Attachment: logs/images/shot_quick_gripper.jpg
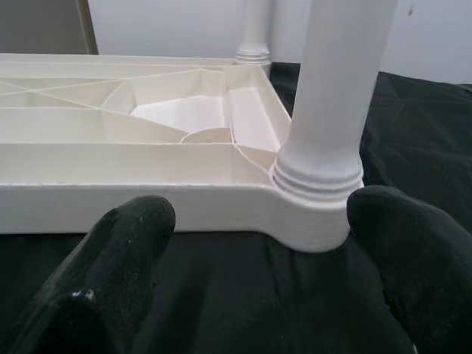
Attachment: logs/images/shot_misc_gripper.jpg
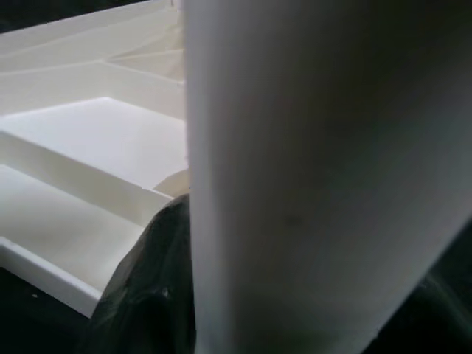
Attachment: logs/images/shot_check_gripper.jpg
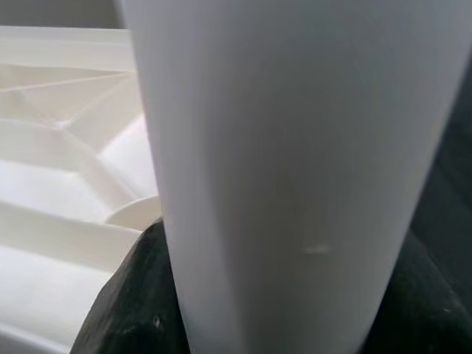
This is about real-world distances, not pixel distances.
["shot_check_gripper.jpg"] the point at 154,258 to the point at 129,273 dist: 0.005 m
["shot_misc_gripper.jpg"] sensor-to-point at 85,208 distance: 0.156 m
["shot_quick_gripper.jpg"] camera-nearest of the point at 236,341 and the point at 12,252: the point at 236,341
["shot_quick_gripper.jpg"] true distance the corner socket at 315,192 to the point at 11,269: 0.146 m
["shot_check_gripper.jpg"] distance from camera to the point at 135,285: 0.060 m
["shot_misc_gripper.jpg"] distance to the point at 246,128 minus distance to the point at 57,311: -0.067 m
